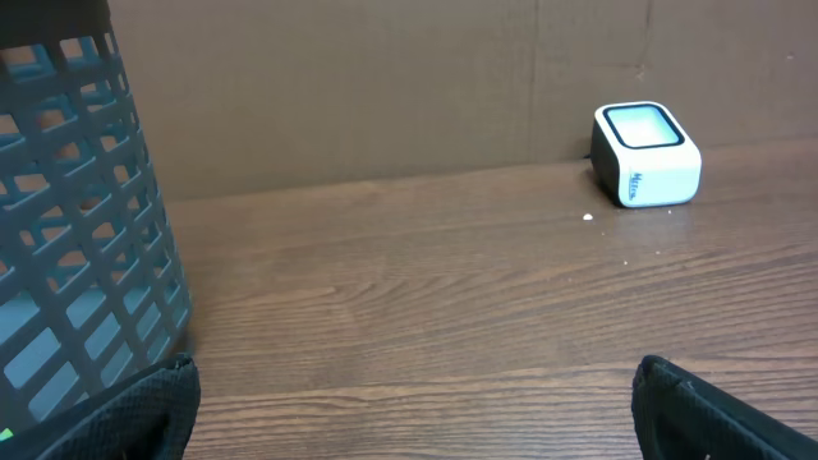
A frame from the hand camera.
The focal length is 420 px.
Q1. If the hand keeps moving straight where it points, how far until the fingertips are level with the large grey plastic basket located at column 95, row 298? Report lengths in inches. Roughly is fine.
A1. 5 in

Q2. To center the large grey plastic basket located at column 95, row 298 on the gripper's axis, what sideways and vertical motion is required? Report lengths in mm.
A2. Left: 180 mm, then down: 65 mm

